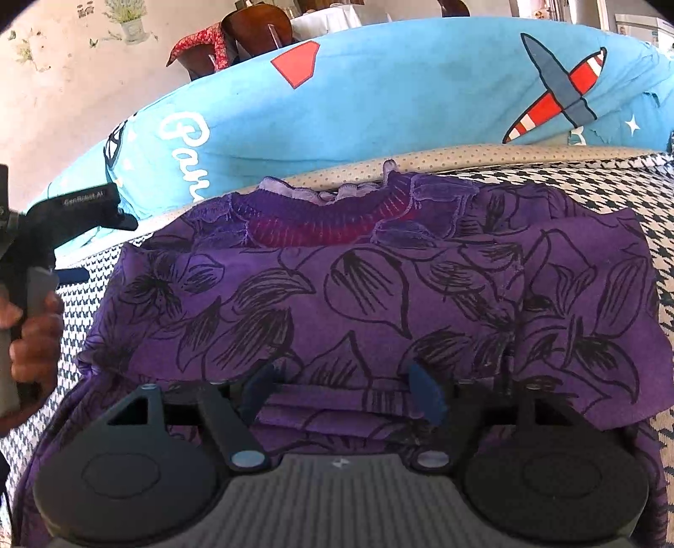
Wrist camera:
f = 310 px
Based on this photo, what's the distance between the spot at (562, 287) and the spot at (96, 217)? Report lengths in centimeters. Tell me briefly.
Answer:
29.7 cm
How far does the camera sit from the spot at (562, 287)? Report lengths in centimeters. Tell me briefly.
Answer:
14.2 cm.
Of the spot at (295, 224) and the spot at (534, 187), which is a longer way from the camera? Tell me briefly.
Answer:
The spot at (295, 224) is the more distant one.
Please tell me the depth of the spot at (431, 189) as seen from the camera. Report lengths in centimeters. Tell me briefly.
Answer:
Depth: 23.8 cm.
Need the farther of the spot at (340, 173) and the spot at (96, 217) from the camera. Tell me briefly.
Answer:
The more distant is the spot at (340, 173).
